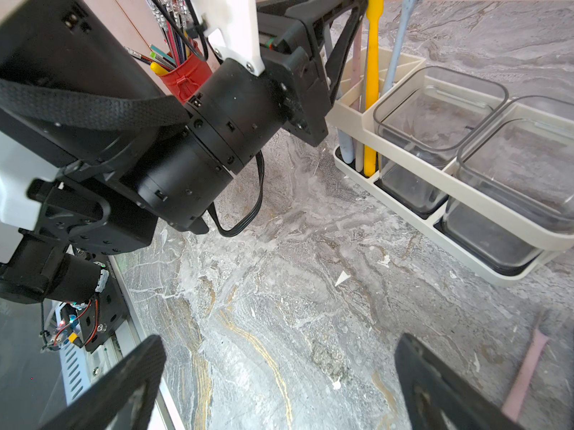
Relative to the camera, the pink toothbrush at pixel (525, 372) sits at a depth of 19.4 cm.
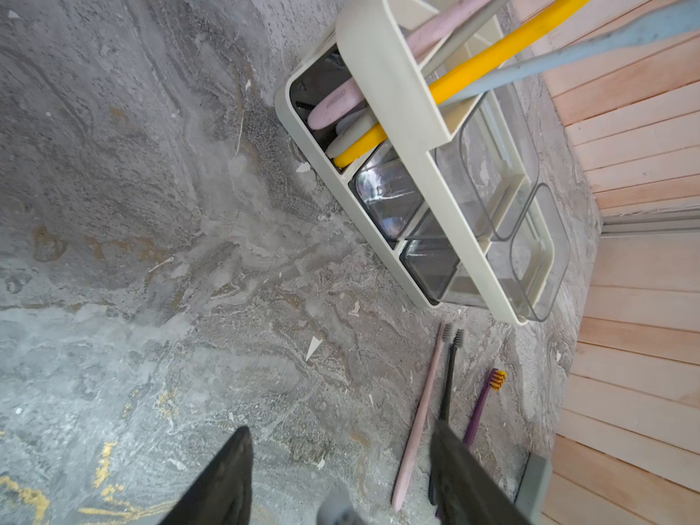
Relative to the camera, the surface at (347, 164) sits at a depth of 22.2 cm.
